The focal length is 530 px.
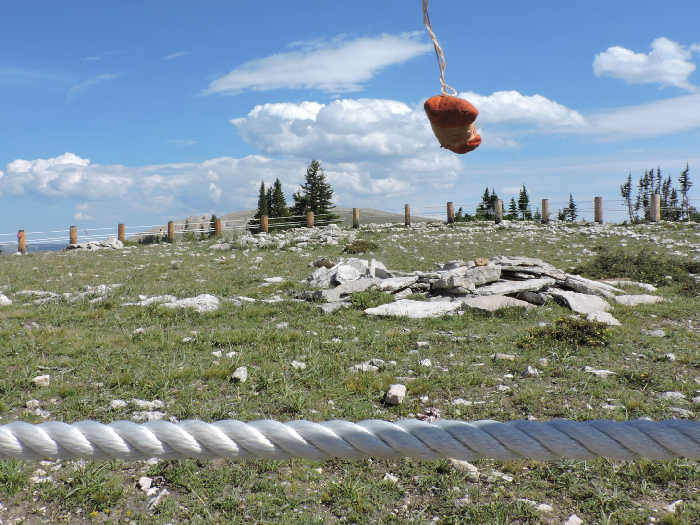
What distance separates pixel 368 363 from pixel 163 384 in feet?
6.69

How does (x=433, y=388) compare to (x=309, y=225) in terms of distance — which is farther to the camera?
(x=309, y=225)

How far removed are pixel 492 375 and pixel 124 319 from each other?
4.96m

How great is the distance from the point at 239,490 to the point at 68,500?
1019mm

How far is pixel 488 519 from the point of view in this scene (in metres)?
3.18

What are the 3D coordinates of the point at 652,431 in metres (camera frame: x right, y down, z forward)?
(0.80, 0.45, 1.50)

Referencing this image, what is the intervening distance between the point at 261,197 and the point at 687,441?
43808 mm

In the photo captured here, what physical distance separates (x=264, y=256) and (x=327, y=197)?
2365 centimetres

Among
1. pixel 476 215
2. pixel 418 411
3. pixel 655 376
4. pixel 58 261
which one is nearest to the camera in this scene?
pixel 418 411

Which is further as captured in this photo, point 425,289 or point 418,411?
point 425,289

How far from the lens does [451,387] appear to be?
501 centimetres

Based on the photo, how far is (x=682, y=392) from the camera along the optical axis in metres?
5.04

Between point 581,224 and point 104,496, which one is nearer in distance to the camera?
point 104,496

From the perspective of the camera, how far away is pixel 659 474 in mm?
3681

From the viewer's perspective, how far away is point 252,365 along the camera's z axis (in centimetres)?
545

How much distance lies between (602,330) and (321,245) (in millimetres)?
12317

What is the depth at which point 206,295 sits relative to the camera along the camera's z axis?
8508 mm

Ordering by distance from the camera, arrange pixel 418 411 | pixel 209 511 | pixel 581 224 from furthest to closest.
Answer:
1. pixel 581 224
2. pixel 418 411
3. pixel 209 511

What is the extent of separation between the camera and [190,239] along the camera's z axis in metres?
26.3

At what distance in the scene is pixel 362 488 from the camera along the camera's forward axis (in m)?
3.44

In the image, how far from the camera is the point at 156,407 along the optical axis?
14.5ft

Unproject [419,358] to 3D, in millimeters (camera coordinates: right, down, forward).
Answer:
(734, 1020, 5822)

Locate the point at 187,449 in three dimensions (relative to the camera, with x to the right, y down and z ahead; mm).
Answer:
(-464, 528, 1518)
